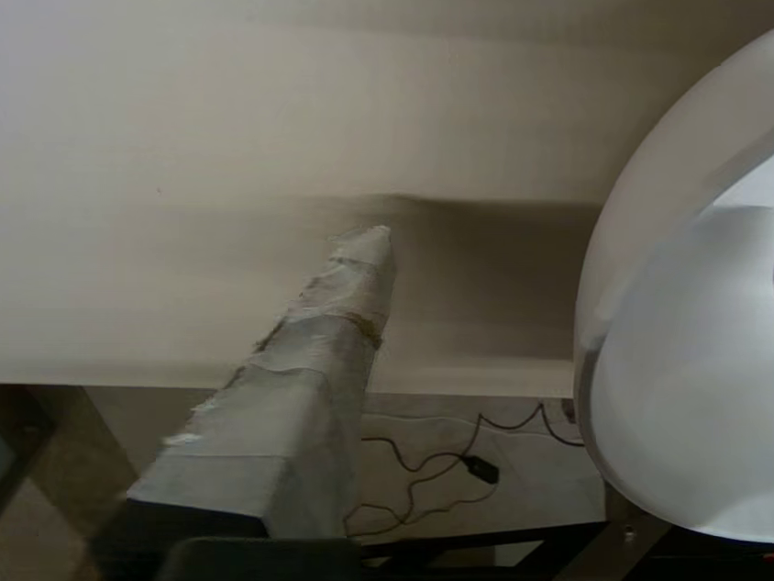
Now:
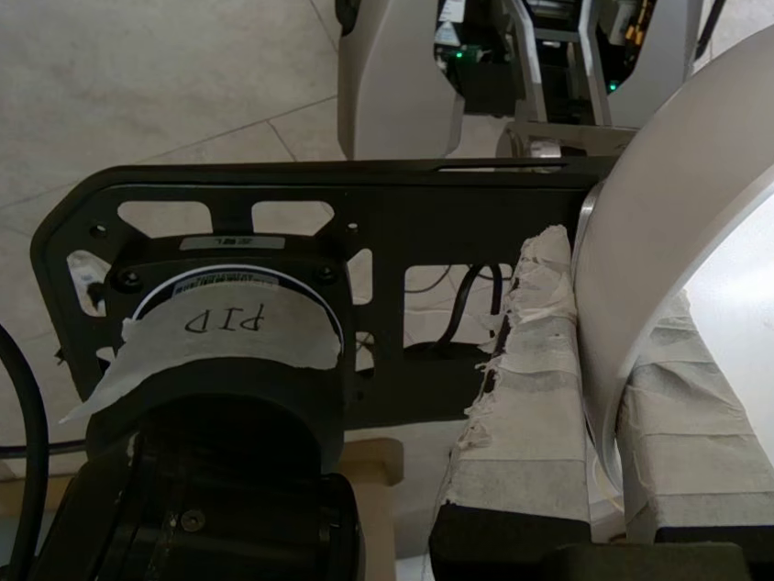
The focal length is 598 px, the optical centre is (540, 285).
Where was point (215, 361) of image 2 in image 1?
out of view
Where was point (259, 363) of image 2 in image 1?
out of view
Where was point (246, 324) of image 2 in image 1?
out of view
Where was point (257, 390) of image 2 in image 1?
out of view
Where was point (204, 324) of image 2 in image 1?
out of view
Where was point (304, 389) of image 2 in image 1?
out of view
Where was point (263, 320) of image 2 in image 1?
out of view
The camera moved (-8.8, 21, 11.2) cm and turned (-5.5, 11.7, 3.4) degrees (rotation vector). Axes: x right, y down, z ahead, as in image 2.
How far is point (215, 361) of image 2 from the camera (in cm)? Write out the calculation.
Match in image 1: out of view, so can't triangulate
Depth ~ 20.3 cm
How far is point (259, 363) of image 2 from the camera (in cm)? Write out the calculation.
Match in image 1: out of view, so can't triangulate
Depth ~ 21.2 cm
